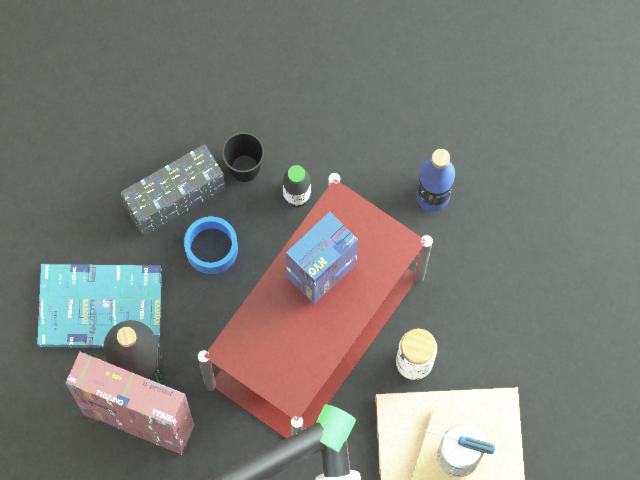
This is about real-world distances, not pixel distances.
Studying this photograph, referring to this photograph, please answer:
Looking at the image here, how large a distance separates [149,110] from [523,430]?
2.909ft

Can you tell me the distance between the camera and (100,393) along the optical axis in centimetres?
334.8

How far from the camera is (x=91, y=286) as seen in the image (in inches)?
144.46

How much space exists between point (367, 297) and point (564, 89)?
0.633 m

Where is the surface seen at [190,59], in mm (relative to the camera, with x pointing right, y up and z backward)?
(-237, 330, -3803)

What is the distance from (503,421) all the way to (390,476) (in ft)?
0.717

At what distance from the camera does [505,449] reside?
11.762 feet

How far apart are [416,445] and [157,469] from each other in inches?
17.75

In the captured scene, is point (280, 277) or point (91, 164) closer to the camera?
point (280, 277)

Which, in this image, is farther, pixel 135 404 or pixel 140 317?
pixel 140 317

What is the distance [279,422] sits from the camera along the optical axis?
11.885ft

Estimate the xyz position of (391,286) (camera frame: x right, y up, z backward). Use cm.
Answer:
(11.8, -7.7, -343.9)

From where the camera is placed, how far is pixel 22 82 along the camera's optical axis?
12.433 feet

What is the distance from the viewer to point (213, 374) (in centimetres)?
354.8

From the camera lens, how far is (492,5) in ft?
12.581

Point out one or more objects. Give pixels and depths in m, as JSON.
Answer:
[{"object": "can", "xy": [457, 454], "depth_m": 3.440}, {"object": "bottle", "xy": [135, 350], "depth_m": 3.379}]

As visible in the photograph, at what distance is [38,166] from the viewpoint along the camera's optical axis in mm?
3748
